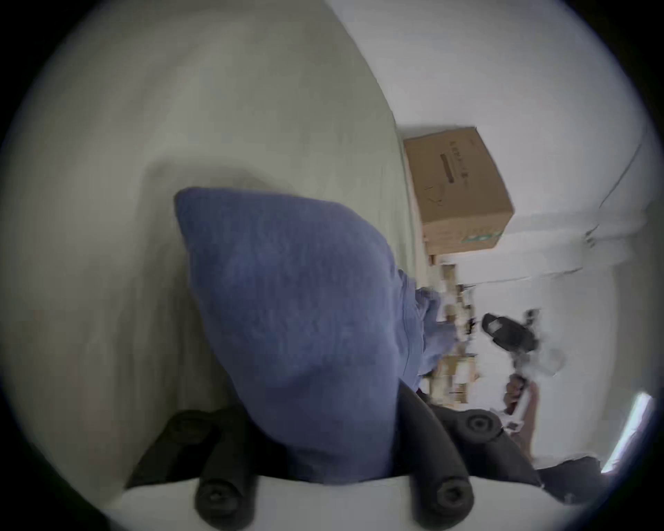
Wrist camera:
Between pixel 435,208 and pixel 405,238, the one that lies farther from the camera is pixel 435,208.
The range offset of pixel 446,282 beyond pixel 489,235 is 834 millimetres.
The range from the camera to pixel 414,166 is 949 millimetres.
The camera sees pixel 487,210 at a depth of 703 millimetres.
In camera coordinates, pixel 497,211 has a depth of 674 millimetres.
